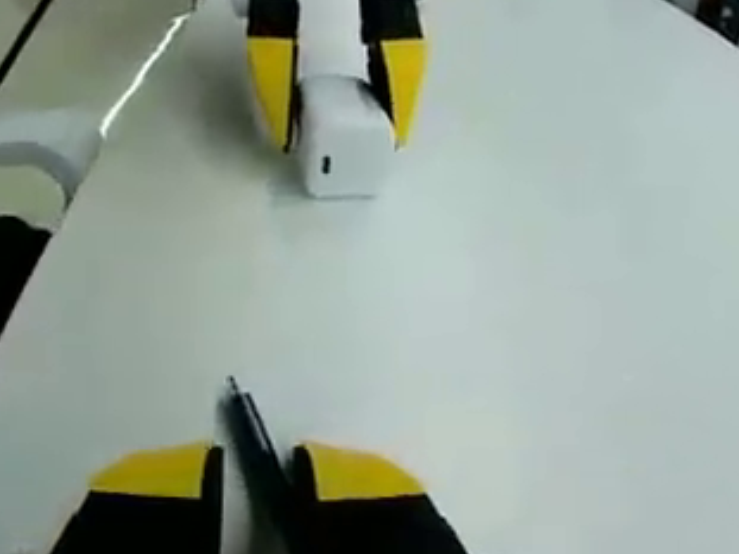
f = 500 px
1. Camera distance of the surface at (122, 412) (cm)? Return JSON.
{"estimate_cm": 12.9}
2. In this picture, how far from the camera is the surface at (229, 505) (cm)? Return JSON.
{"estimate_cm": 12.0}
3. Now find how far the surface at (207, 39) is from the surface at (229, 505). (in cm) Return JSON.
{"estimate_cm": 32.9}
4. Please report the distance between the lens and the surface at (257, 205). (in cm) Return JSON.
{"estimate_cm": 20.3}
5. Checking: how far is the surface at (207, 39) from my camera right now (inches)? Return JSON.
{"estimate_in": 13.0}
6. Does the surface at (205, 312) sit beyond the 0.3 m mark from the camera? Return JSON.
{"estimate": false}
